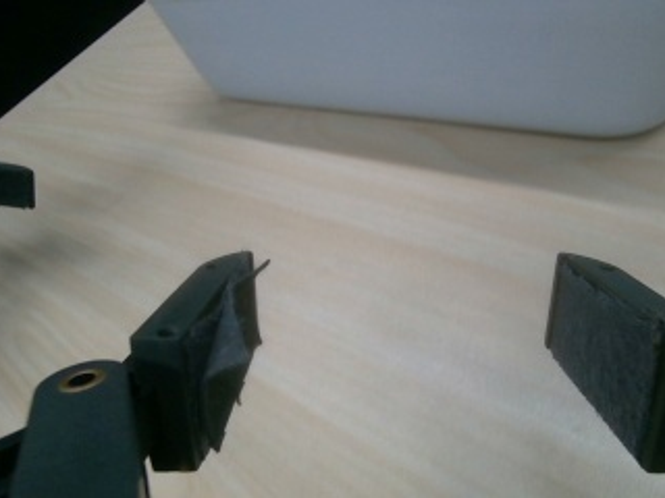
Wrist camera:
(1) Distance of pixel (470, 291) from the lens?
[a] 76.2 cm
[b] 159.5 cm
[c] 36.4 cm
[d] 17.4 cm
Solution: d
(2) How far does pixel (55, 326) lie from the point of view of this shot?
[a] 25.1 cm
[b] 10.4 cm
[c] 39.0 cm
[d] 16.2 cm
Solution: a
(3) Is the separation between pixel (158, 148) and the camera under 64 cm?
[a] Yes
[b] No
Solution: a
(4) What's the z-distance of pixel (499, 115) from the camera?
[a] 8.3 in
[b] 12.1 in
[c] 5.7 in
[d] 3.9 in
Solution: a
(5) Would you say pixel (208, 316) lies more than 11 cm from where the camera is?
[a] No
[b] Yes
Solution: a
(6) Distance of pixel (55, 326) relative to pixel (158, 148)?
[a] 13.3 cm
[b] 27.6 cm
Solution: a
